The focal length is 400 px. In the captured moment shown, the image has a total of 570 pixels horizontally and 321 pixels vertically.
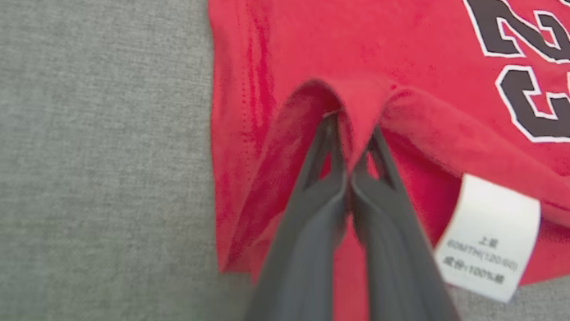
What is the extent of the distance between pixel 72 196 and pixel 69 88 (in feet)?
0.120

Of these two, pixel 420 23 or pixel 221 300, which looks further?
pixel 420 23

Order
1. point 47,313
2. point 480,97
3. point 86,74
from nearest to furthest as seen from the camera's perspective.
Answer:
point 47,313 < point 86,74 < point 480,97

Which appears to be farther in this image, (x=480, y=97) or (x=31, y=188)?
(x=480, y=97)

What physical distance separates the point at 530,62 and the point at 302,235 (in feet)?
0.632

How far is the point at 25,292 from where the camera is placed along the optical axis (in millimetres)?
127

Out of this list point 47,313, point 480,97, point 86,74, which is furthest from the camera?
point 480,97

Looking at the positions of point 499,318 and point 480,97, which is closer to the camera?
point 499,318

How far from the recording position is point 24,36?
0.481ft

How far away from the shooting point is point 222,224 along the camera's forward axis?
139mm

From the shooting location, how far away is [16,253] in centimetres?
12.8

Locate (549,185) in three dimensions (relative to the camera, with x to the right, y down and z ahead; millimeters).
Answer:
(110, 12, 154)

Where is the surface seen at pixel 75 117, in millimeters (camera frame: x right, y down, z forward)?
(-67, -15, 142)

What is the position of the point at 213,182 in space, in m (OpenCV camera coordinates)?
(-0.023, 0.007, 0.144)

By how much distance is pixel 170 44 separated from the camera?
6.16 inches

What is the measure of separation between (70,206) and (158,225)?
2.6 centimetres

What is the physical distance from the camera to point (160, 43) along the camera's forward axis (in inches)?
6.13

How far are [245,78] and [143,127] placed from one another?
3.9cm

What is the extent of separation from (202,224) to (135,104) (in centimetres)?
4.7

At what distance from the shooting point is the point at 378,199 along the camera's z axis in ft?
0.246

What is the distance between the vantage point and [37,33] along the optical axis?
0.485ft

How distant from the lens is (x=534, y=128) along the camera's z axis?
0.180m

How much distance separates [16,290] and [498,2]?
9.78 inches
